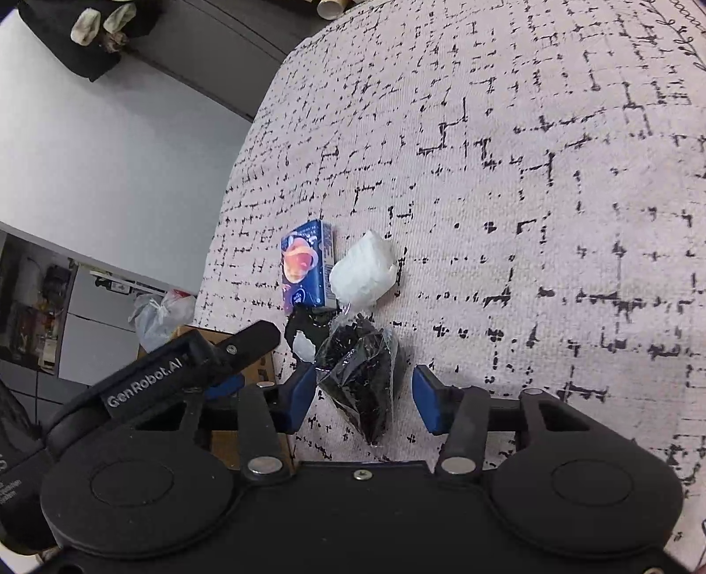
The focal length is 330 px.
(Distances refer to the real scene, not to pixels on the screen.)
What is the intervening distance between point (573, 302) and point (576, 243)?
0.029m

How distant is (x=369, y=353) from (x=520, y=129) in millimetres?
168

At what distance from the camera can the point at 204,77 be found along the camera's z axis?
3.824ft

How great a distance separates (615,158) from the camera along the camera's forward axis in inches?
4.85

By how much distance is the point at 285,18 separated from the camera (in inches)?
21.49

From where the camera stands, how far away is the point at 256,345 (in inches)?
5.73

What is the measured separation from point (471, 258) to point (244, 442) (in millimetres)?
156

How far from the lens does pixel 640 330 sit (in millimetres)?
106

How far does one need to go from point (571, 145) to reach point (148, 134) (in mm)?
1541

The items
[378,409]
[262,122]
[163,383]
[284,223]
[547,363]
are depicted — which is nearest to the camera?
[163,383]

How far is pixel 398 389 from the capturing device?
0.634ft

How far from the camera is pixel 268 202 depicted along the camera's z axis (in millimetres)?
393

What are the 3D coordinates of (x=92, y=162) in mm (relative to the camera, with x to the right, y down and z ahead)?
(-1089, -519, 920)

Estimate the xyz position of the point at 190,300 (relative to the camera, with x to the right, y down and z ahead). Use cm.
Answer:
(-76.3, 3.9, 132.7)

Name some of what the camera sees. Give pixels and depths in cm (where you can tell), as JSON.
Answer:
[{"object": "black crinkly bag", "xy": [363, 379], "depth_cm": 18.3}, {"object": "box", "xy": [264, 375]}]

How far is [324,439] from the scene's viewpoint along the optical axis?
231mm

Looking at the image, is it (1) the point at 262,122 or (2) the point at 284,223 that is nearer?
(2) the point at 284,223
